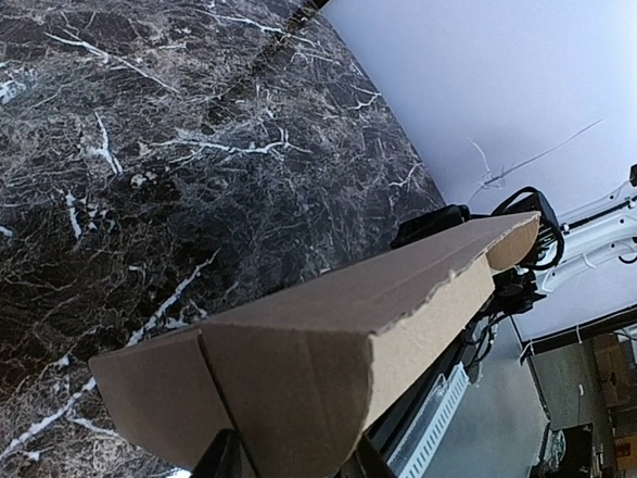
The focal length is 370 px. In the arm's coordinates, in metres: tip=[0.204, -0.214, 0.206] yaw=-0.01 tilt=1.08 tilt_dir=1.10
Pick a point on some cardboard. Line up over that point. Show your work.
Cardboard: at (300, 367)
Where the gripper would land: (295, 444)
Gap right in the image ≈ -0.011 m
Gap up in the image ≈ 0.019 m
Image right, in the arm's axes = (cos(yaw), sin(yaw)) = (cos(-0.01), sin(-0.01)) = (1.000, -0.010)
Image up, in the arm's axes = (-sin(yaw), cos(yaw)) = (0.010, 1.000)
Move = gap right · image right + gap up · image up = -0.011 · (1.000, -0.010) + 0.019 · (0.010, 1.000) = (-0.011, 0.019) m
Goal = tip + move = (0.204, -0.214) + (-0.011, 0.019) = (0.193, -0.195) m
Distance to move = √((-0.011)² + 0.019²) = 0.022 m
Lined up before moving (within 0.02 m)? 0.022 ≥ 0.02, so no
